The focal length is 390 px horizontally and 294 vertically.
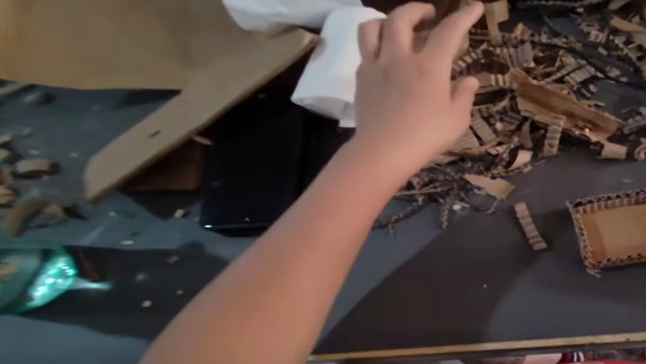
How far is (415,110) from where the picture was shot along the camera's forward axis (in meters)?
0.282

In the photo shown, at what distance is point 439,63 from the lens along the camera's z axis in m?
0.286

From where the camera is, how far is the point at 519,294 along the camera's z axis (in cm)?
26.2

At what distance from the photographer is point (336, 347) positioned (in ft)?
1.345

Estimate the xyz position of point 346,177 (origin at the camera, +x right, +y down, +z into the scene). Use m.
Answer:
(0.013, -0.005, 0.282)

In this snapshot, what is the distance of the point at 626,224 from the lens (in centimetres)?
24.1

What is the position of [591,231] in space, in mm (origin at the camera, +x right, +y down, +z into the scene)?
(182, 39, 252)

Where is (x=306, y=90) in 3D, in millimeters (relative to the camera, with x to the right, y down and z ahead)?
(-8, -106, 441)

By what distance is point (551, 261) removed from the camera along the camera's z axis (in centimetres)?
26.2

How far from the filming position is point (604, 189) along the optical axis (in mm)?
274

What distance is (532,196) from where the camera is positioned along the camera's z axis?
0.304 meters

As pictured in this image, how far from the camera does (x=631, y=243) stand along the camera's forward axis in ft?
0.764
